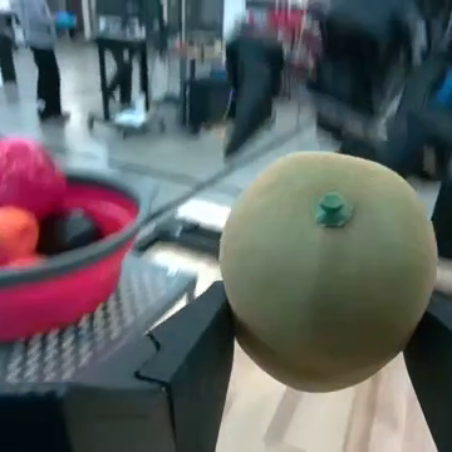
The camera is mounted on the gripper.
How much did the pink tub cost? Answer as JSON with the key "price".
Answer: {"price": "can't tell from the photo"}
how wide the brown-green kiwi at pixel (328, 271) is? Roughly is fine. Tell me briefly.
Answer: Probably around 2 inches.
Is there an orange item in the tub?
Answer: Yes, there is an orange item in the tub.
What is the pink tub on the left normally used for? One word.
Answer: Storage
